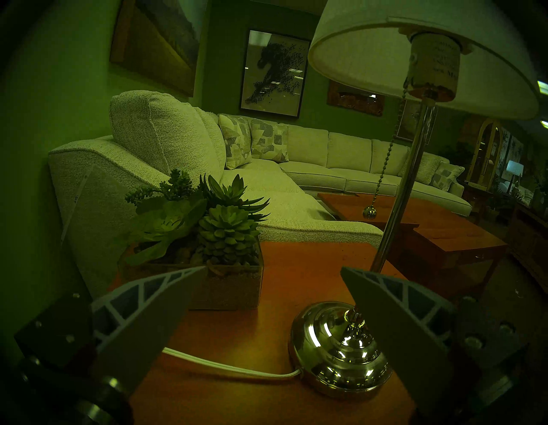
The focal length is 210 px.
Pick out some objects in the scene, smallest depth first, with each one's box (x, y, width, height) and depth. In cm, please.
potted succulent planter: [118, 170, 150, 140], 28.4 cm
wooden coffee table: [130, 242, 285, 183], 41.4 cm
beige sectional sofa: [49, 91, 421, 206], 49.1 cm
landscape painting: [110, 0, 97, 97], 82.6 cm
wooden coffee table: [319, 194, 189, 104], 105.2 cm
patterned throw pillow: [219, 114, 33, 56], 163.1 cm
patterned throw pillow: [251, 119, 38, 43], 213.9 cm
patterned throw pillow: [430, 162, 35, 30], 235.8 cm
black framed picture: [240, 30, 70, 87], 240.8 cm
patterned throw pillow: [398, 153, 43, 32], 253.8 cm
landscape painting: [327, 80, 58, 37], 262.8 cm
black framed picture: [395, 100, 42, 45], 281.4 cm

